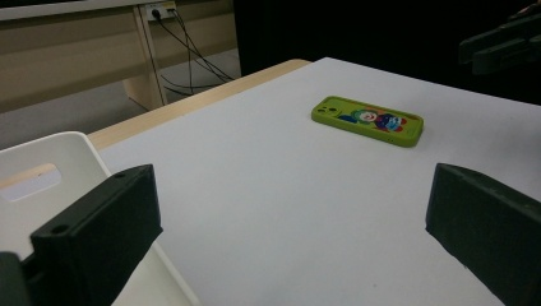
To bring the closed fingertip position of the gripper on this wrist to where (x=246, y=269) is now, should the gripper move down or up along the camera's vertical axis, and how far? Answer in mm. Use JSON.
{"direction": "down", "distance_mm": 89}

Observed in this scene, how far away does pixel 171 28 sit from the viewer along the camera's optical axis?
1.550 m

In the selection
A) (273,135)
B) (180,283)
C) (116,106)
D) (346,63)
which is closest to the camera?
(180,283)

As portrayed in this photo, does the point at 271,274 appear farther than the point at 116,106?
No

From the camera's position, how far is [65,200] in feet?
0.789

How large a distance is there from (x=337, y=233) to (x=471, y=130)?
0.949 ft

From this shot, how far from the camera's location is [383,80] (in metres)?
0.553

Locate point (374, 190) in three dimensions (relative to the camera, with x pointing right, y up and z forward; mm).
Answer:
(114, -41, 302)

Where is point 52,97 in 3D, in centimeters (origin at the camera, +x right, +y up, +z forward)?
(-105.3, 27.2, 133.0)

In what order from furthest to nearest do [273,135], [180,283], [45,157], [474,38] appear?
[273,135] > [474,38] > [45,157] > [180,283]

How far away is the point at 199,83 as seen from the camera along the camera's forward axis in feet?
7.058

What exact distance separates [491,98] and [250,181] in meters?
0.456

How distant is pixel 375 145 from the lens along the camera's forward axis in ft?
1.215

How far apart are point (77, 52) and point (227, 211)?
1467 mm

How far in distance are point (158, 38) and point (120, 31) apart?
0.642 feet

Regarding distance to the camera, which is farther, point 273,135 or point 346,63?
point 346,63

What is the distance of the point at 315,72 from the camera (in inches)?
23.66

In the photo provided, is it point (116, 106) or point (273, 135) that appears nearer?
point (273, 135)

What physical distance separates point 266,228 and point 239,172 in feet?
0.294

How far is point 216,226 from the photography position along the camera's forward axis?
0.265m

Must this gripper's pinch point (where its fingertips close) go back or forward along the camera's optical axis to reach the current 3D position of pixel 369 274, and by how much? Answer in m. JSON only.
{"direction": "forward", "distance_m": 0.110}

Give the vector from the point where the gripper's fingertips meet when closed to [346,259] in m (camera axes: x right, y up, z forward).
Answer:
(0.056, -0.083, 0.122)

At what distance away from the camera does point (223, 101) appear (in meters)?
0.488

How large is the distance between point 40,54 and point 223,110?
127.5 cm

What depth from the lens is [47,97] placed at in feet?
4.309

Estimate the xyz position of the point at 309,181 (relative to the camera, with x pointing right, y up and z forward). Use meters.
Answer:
(0.045, -0.032, 0.315)

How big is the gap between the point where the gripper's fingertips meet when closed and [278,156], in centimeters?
24.2
